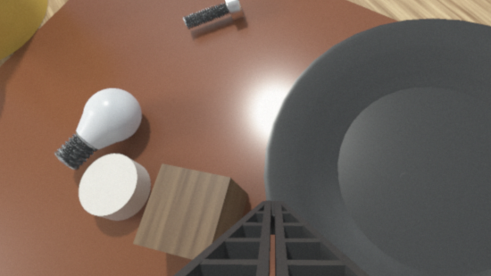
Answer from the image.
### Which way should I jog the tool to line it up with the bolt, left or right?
Left

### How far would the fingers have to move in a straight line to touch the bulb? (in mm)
119 millimeters

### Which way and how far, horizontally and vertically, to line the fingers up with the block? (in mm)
Left: 38 millimeters, down: 8 millimeters

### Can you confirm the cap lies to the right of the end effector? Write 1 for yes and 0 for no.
0

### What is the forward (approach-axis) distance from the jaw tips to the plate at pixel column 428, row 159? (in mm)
46 millimeters

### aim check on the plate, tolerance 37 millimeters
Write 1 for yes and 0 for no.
0

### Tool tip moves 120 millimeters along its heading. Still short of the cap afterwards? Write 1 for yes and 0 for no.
0

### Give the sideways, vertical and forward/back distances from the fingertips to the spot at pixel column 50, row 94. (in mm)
Left: 157 millimeters, up: 44 millimeters, forward: 116 millimeters

